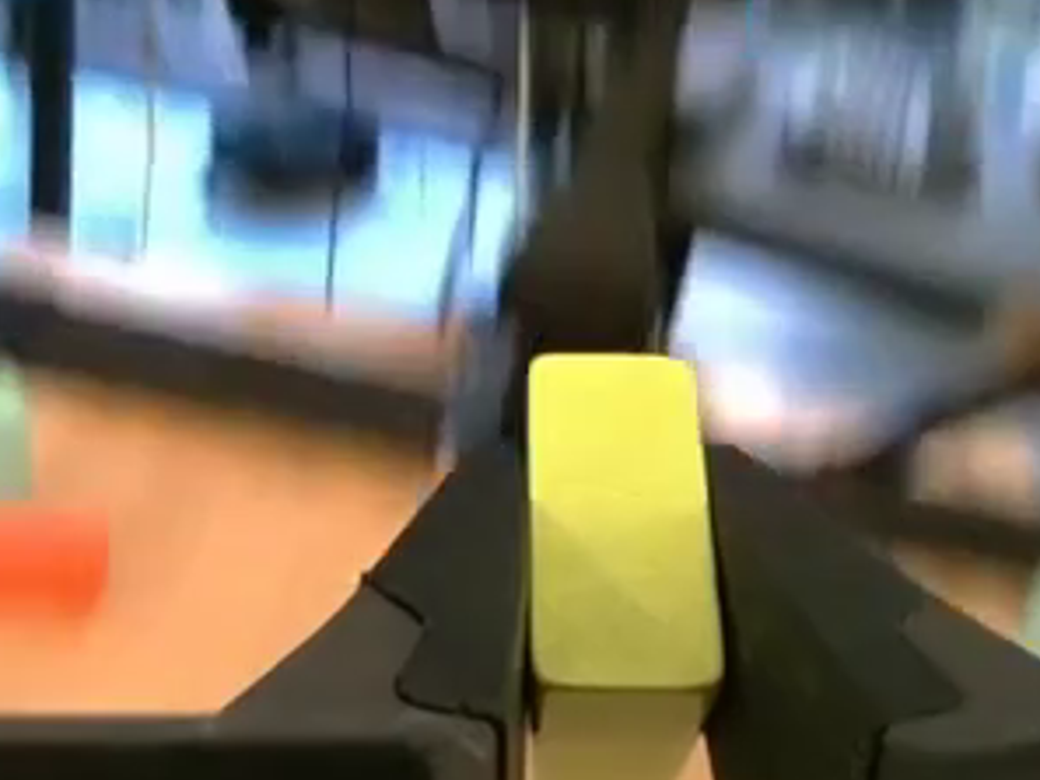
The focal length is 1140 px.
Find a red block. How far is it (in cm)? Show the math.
Location: (29, 568)
Endpoints: (29, 612), (33, 504)
Size in pixels = √((33 − 29)² + (612 − 504)²) = 108 px
True size ≈ 4.9 cm
Depth = focal length × true size / size in pixels = 1140 × 4.9 / 108 = 51.7 cm
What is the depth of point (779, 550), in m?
0.080
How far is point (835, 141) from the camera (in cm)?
110.9
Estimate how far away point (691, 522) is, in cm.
8.9
